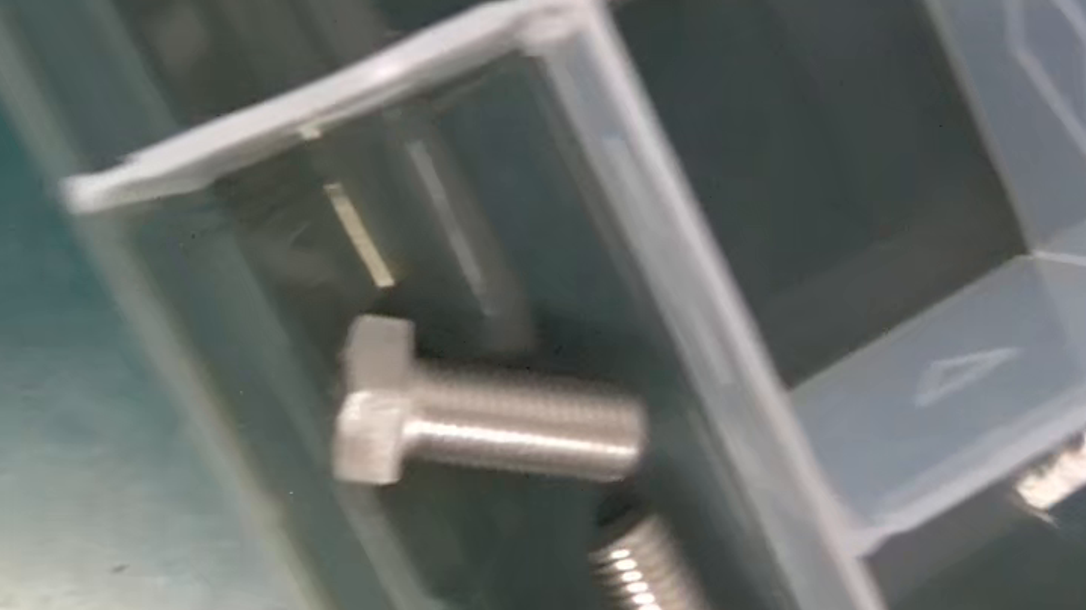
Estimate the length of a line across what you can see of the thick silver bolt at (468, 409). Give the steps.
Actual size ≈ 4.9 cm
Edges: (344, 396), (646, 430)
Apparent size = √((646 - 344)² + (430 - 396)²) = 304 px
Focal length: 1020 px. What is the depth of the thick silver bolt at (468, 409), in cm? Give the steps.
Depth = focal length × actual size / apparent size = 1020 × 4.9 / 304 = 16.4 cm
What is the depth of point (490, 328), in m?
0.18
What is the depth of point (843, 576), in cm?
13.1
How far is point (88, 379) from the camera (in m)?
0.17
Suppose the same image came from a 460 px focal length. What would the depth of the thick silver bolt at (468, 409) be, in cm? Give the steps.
Depth = focal length × actual size / apparent size = 460 × 4.9 / 304 = 7.4 cm
